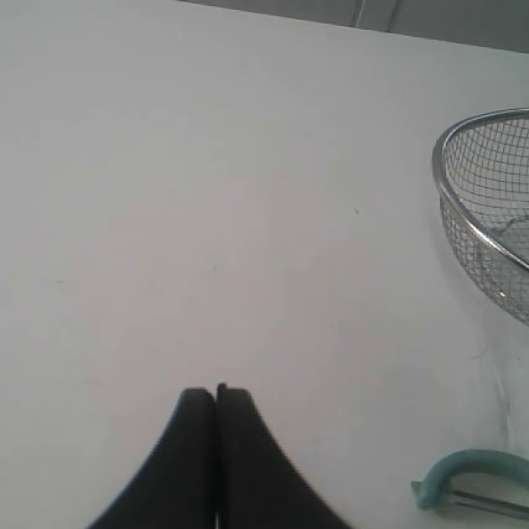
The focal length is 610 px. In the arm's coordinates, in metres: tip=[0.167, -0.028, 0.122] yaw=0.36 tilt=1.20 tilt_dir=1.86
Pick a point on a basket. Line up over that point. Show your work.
Basket: pixel (456, 205)
Where the gripper would land: below the image
Offset right in the image: about 0.152 m
Offset up in the image: about 0.208 m
Image right, in the arm's axes = (cos(yaw), sin(yaw)) = (cos(0.36), sin(0.36)) = (0.936, 0.352)
Image up, in the arm's axes = (-sin(yaw), cos(yaw)) = (-0.352, 0.936)
Move = offset right * image right + offset up * image up = 0.152 * (0.936, 0.352) + 0.208 * (-0.352, 0.936) = (0.069, 0.248) m
Goal = tip + move = (0.167, -0.028) + (0.069, 0.248) = (0.236, 0.220) m
Length of the move = sqrt(0.069^2 + 0.248^2) = 0.257 m
Already lined up (within 0.02 m)? 0.257 >= 0.02, so no
